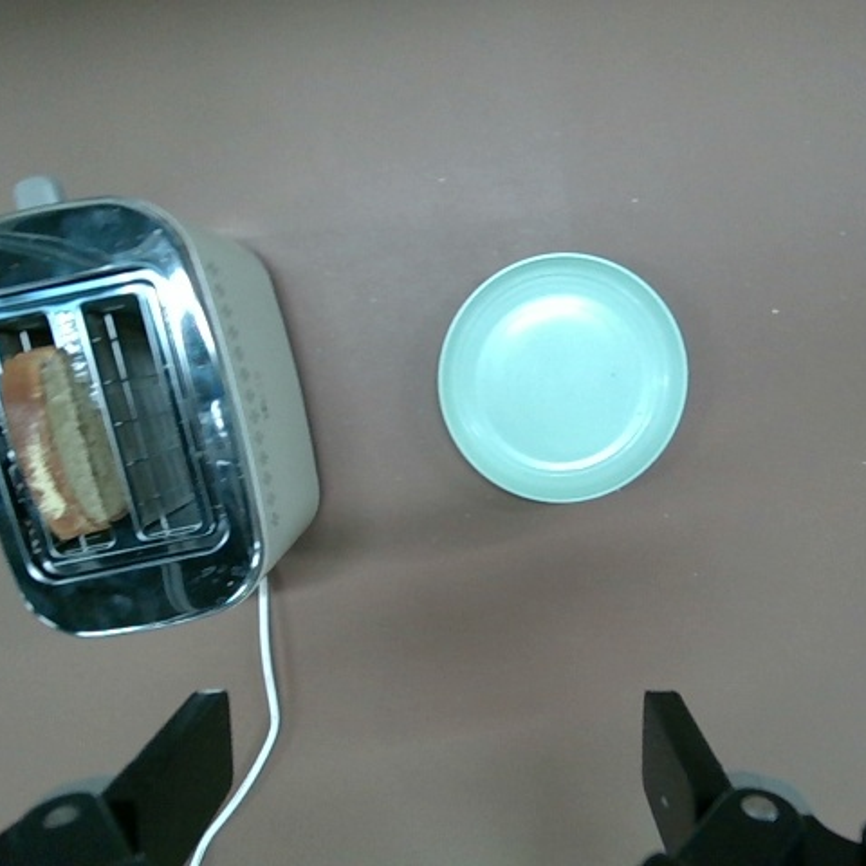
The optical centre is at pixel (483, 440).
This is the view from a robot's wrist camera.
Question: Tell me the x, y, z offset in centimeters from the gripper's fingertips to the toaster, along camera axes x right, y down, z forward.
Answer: (-16.9, -13.3, 22.4)

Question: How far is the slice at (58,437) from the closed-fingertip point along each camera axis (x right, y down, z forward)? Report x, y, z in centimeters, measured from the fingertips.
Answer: (-21.0, -6.4, 19.5)

